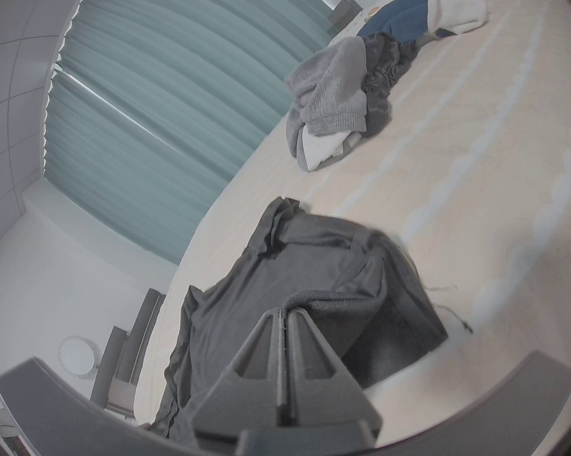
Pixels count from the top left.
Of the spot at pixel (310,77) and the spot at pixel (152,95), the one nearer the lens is the spot at pixel (310,77).
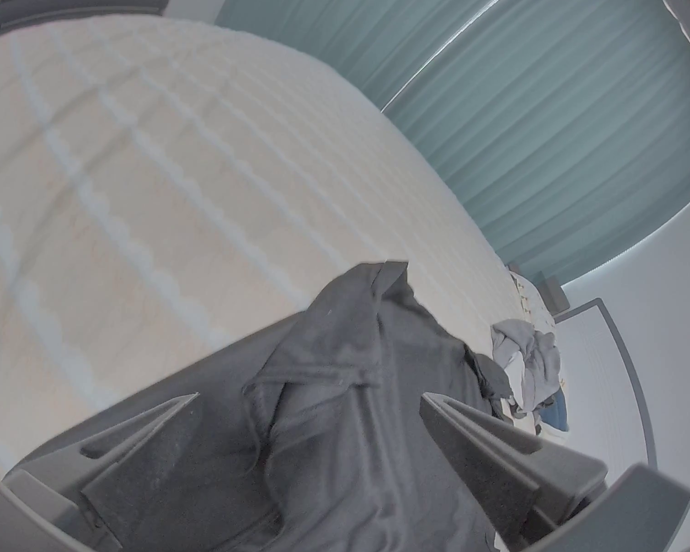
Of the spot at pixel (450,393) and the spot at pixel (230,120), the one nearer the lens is the spot at pixel (230,120).
